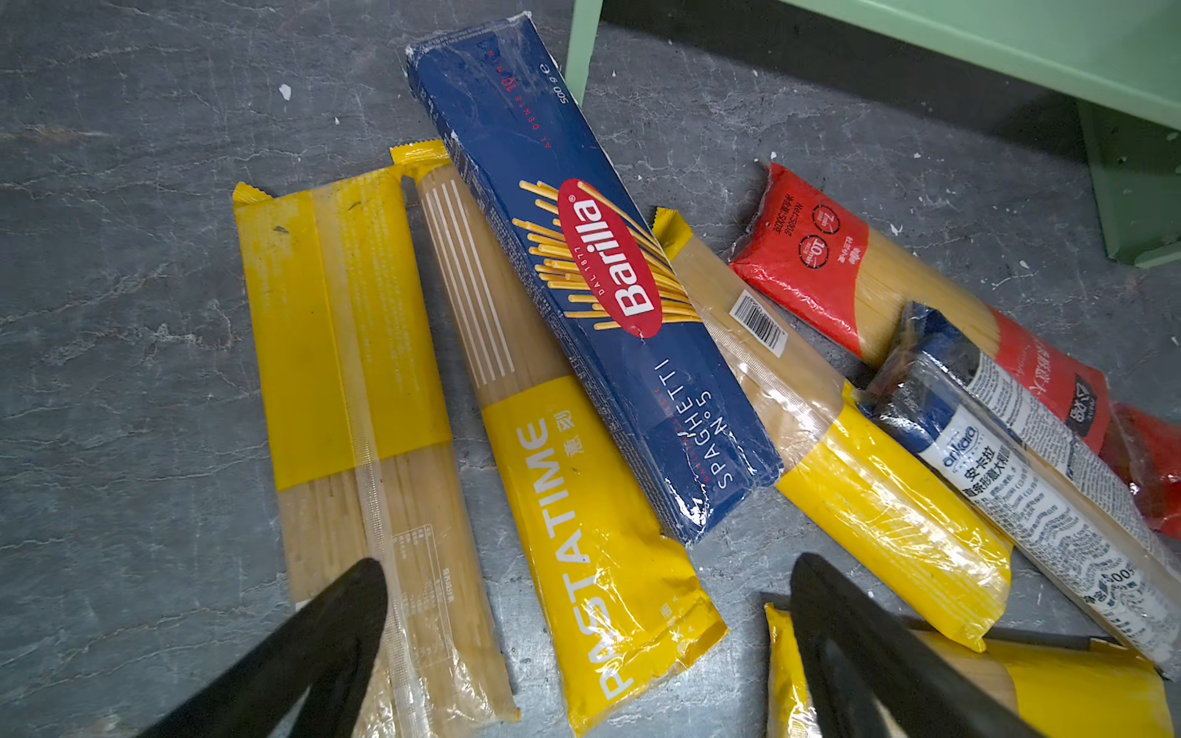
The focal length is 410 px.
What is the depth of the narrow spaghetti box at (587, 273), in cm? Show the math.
True span ~ 7.0 cm
Opposite edges: (535, 304), (652, 236)
Apparent span = sqrt((652 - 535)**2 + (304 - 236)**2) = 135 px
Depth = focal length * true span / apparent span = 410 * 7.0 / 135 = 21.3 cm
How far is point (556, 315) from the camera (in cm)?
20.3
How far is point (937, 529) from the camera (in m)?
0.24
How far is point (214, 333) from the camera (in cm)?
21.9
